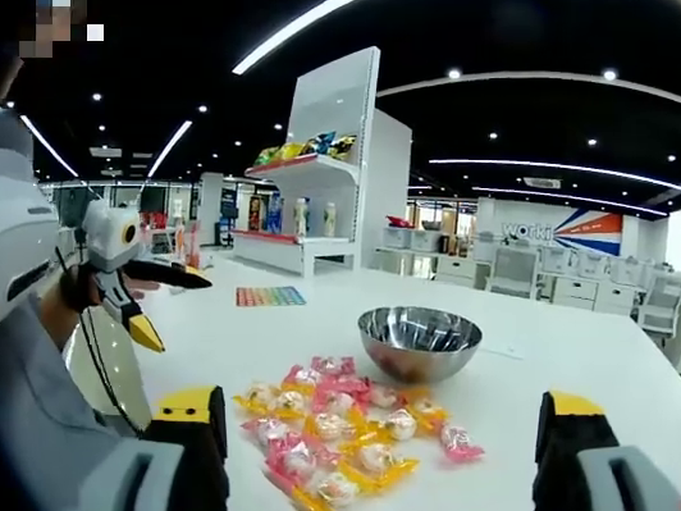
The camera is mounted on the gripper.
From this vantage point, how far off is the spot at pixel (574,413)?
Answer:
0.057m
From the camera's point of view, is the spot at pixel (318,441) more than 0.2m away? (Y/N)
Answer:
Y
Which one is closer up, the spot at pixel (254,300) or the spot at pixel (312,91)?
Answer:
The spot at pixel (254,300)
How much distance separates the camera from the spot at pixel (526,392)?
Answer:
0.319m
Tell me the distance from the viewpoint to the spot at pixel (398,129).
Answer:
3.538m
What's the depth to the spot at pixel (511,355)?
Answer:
0.458m
